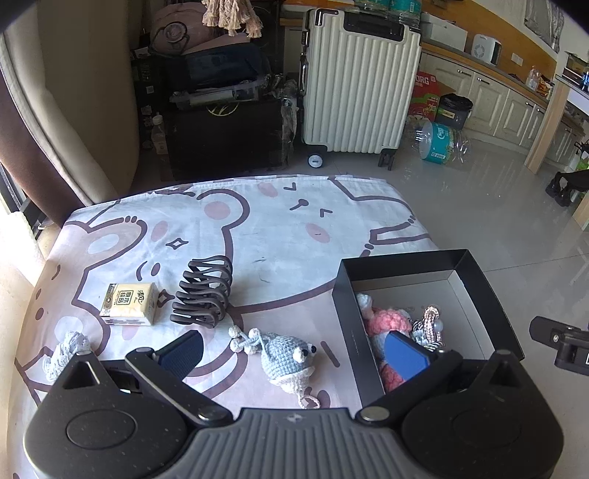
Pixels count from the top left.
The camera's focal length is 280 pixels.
Between point 112,115 and point 271,336, the one that comes first in depth is point 271,336.
Between point 465,454 and point 175,118, the one that comes first in depth is point 465,454.
Between point 494,231 and point 480,119, the one that comes first in depth is point 494,231.
The distance between the lens and point 338,118 is 764 mm.
The direct distance between point 112,115 and point 338,118 works out to 668 mm.
The distance of point 465,454 from point 175,118 is about 845 mm.
distance from point 271,336 to point 480,119 is roughly 1819 mm
